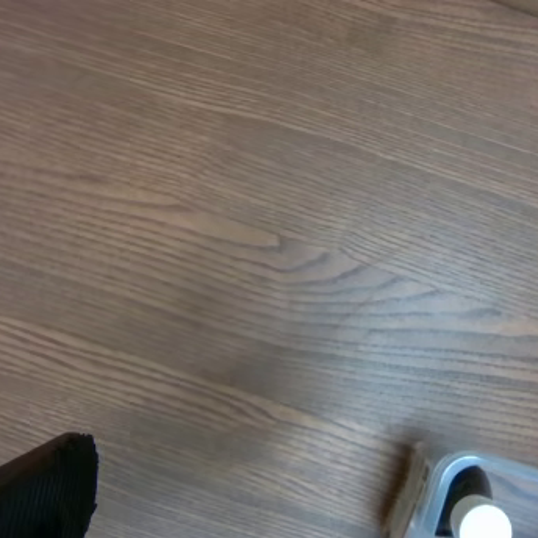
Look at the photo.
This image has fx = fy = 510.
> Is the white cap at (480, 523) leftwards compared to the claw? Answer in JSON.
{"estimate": false}
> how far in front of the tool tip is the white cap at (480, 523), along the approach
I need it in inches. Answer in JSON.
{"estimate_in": 4.8}
